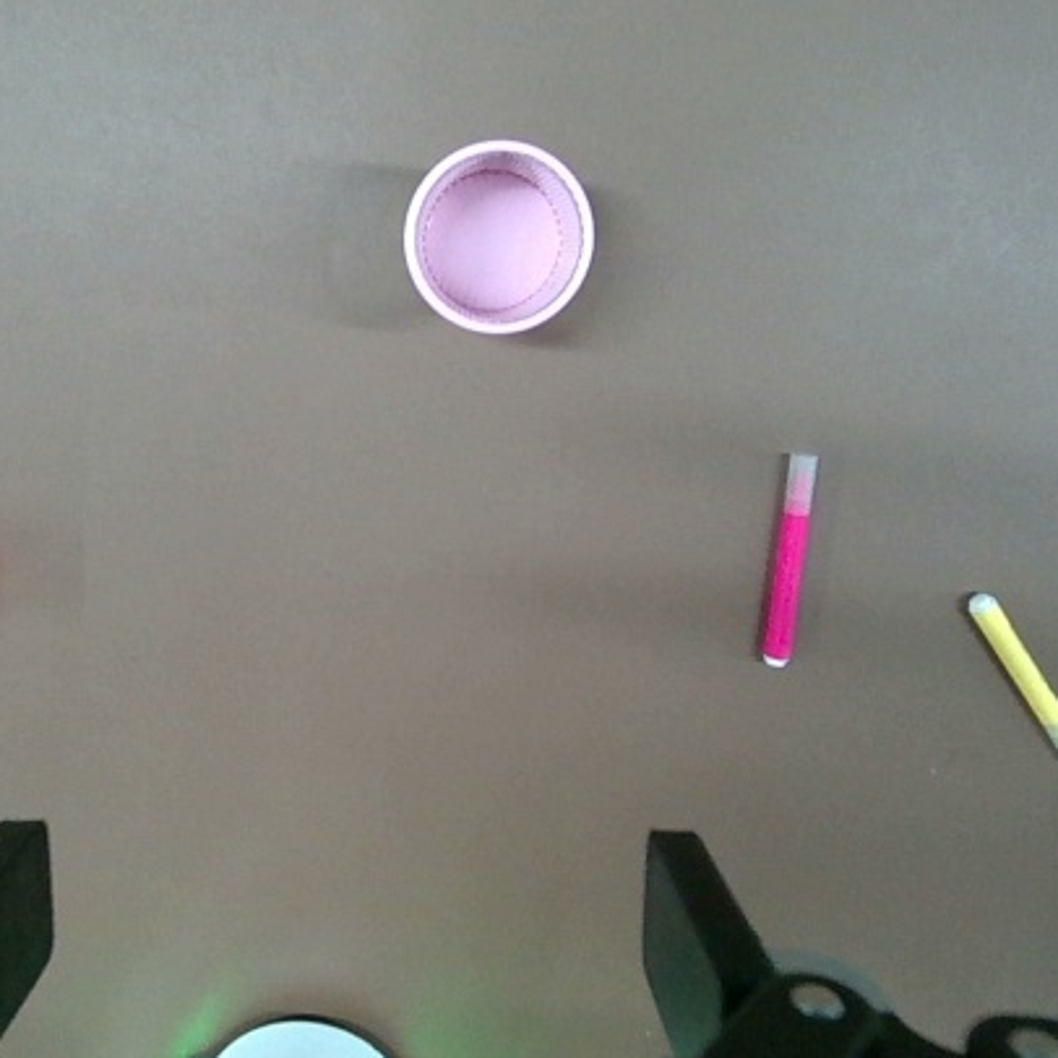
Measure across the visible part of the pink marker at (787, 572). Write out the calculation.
Actual span ≈ 13.1 cm
Edge pixels: (776, 666), (803, 454)
Span in the image = √((803 - 776)² + (666 - 454)²) = 214 px
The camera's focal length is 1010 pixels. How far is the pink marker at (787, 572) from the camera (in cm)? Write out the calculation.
Depth = focal length × actual span / span in the image = 1010 × 13.1 / 214 = 61.8 cm
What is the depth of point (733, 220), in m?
0.566
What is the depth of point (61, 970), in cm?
70.7
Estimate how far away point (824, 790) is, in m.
0.649
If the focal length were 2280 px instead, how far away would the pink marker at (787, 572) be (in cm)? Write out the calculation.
Depth = focal length × actual span / span in the image = 2280 × 13.1 / 214 = 139.6 cm
